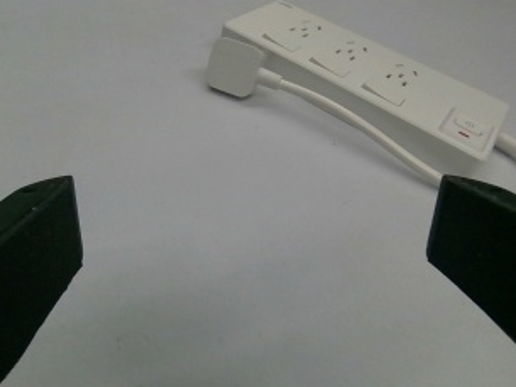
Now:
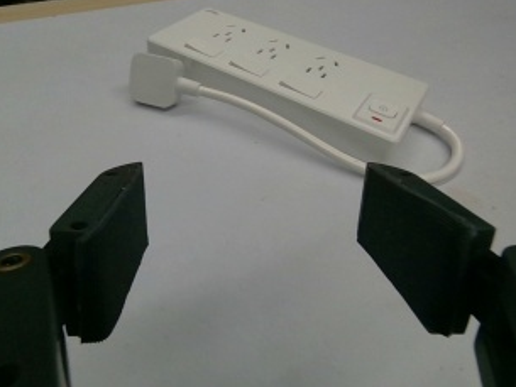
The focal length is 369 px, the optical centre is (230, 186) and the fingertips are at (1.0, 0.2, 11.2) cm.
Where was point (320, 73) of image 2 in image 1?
[401, 81]
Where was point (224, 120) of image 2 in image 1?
[300, 117]
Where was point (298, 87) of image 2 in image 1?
[381, 92]
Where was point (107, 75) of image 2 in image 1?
[178, 56]
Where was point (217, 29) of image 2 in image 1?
[293, 23]
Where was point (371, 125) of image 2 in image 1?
[458, 140]
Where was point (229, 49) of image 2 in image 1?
[307, 45]
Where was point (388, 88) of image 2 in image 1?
[470, 104]
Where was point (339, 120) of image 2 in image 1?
[425, 132]
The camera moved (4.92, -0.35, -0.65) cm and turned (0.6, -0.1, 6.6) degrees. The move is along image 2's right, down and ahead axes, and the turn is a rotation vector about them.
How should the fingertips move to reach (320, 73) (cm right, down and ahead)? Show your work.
Match in image 1: (401, 81)
Lens distortion: small
Without the rotation = (401, 81) rotated by (-0.6, 0.1, -6.6) degrees = (388, 66)
Disparity in x = 388 - 320 = 68 px
Pixels from centre = 388 - 230 = 158 px
Depth = (focal length * move right - pixels from centre * move ahead) / disparity = (369 * 4.92 - 158 * (-0.65)) / 68 = (1815.48 - (-102.7)) / 68 = 1918.18 / 68 = 28.2 cm
Right of the camera = (x - centre x) * depth / focal length = (320 - 230) * 28.2 / 369 = 6.9 cm
Down from the camera = (y - centre y) * depth / focal length = (73 - 186) * 28.2 / 369 = -8.6 cm
From the fingertips = (right, down, depth) - fingertips = (6.9, -8.6, 28.2) - (1.0, 0.2, 11.2) = (5.9, -8.8, 17.0) cm
Between the fingers? no
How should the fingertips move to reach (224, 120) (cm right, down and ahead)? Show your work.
Match in image 1: (300, 117)
Lens distortion: small
Without the rotation = (300, 117) rotated by (-0.6, 0.1, -6.6) degrees = (292, 113)
Disparity in x = 292 - 224 = 68 px
Pixels from centre = 292 - 230 = 62 px
Depth = (focal length * move right - pixels from centre * move ahead) / disparity = (369 * 4.92 - 62 * (-0.65)) / 68 = (1815.48 - (-40.3)) / 68 = 1855.78 / 68 = 27.3 cm
Right of the camera = (x - centre x) * depth / focal length = (224 - 230) * 27.3 / 369 = -0.4 cm
Down from the camera = (y - centre y) * depth / focal length = (120 - 186) * 27.3 / 369 = -4.9 cm
From the fingertips = (right, down, depth) - fingertips = (-0.4, -4.9, 27.3) - (1.0, 0.2, 11.2) = (-1.4, -5.1, 16.1) cm
Between the fingers? no
